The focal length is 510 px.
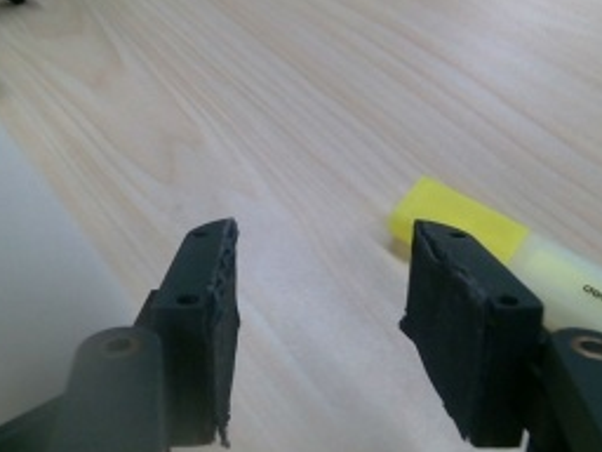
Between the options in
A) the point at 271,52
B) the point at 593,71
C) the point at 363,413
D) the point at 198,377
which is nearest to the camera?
the point at 198,377

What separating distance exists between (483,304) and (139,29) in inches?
10.47

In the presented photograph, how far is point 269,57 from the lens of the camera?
0.255 meters

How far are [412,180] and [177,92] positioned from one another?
0.399 feet

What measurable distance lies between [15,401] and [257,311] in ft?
0.263

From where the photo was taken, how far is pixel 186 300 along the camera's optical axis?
0.235 feet

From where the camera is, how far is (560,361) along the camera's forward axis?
0.214 feet

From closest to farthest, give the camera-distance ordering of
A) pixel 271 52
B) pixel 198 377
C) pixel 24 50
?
pixel 198 377 < pixel 271 52 < pixel 24 50

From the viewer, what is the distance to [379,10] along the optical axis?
268 millimetres

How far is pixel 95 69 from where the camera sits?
263 mm

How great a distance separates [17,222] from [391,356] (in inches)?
4.49

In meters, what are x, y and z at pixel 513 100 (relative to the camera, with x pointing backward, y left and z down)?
(-0.223, -0.091, -0.054)

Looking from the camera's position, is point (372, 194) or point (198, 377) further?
point (372, 194)

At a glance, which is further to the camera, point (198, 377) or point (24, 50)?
point (24, 50)

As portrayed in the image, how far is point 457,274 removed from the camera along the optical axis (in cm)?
8.0

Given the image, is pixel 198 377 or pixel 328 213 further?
pixel 328 213

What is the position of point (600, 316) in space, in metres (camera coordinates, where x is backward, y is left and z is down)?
(-0.150, -0.086, 0.026)

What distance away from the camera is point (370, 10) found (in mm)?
268

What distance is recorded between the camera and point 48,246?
0.399ft

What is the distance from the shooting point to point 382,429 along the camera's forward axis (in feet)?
0.497

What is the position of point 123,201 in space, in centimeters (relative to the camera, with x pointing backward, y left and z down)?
(-21.1, 7.4, -1.0)

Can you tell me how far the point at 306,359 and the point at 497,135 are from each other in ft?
0.397

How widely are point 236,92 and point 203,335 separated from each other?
0.190 meters
